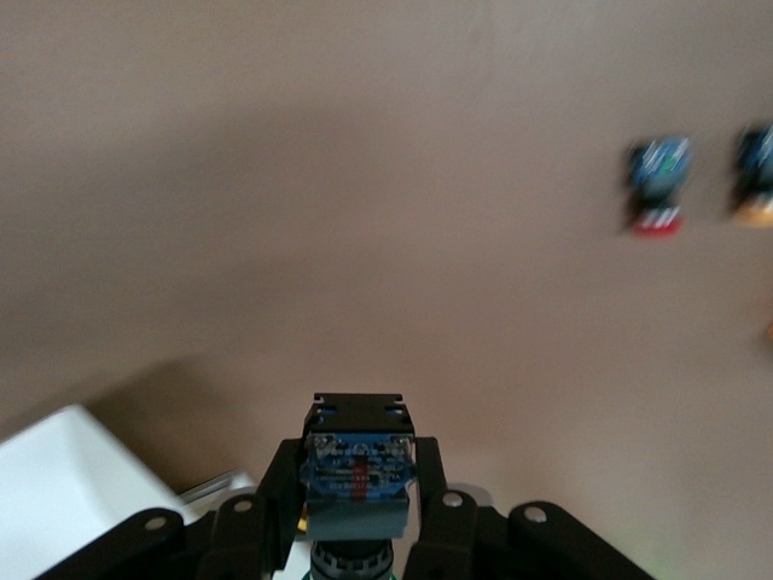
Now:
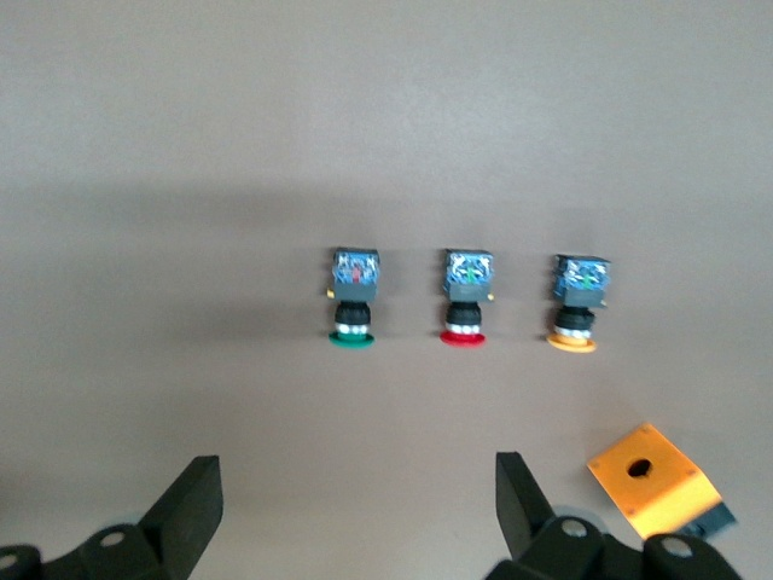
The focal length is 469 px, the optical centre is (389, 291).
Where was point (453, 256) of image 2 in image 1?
[647, 151]
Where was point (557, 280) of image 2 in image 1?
[746, 153]
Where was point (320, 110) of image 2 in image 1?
[501, 31]
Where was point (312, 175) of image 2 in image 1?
[498, 99]
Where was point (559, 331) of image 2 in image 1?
[752, 204]
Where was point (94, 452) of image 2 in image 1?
[327, 391]
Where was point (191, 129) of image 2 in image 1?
[380, 79]
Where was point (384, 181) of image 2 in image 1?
[568, 90]
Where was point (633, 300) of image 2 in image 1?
out of view
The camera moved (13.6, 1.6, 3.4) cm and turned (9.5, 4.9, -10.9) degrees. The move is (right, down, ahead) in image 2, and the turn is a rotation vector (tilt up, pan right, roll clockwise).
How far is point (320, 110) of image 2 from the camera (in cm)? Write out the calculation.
In image 1: (501, 31)
Lens distortion: small
Corrected for the turn = (501, 31) rotated by (-9.5, -4.9, 10.9) degrees = (489, 148)
Disparity in x = 489 - 320 = 169 px
Pixels from centre = 489 - 389 = 100 px
Depth = (focal length * move right - pixels from centre * move ahead) / disparity = (469 * 13.6 - 100 * 3.4) / 169 = (6378.4 - 340) / 169 = 6038.4 / 169 = 35.7 cm
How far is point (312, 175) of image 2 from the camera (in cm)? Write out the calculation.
In image 1: (498, 99)
Lens distortion: small
Corrected for the turn = (498, 99) rotated by (-9.5, -4.9, 10.9) degrees = (477, 205)
Disparity in x = 477 - 312 = 165 px
Pixels from centre = 477 - 389 = 88 px
Depth = (focal length * move right - pixels from centre * move ahead) / disparity = (469 * 13.6 - 88 * 3.4) / 165 = (6378.4 - 299.2) / 165 = 6079.2 / 165 = 36.8 cm
